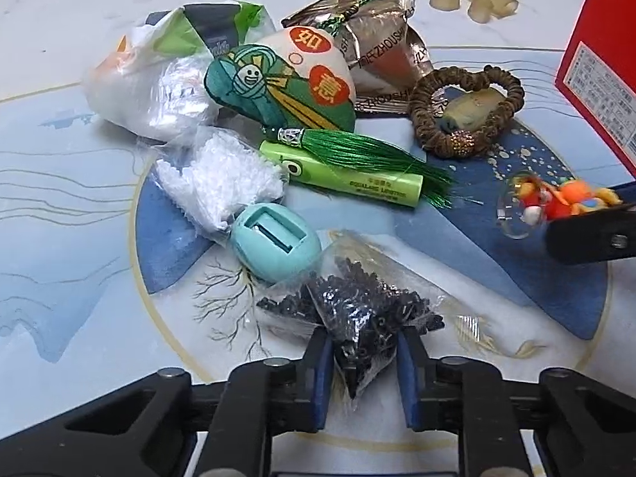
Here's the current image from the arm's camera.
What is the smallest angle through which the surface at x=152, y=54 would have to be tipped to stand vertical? ~27 deg
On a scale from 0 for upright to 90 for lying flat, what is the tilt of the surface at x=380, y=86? ~8 deg
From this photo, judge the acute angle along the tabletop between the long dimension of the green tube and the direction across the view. ~14 deg
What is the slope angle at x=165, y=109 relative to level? ~42 deg
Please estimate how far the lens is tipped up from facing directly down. ~38 deg
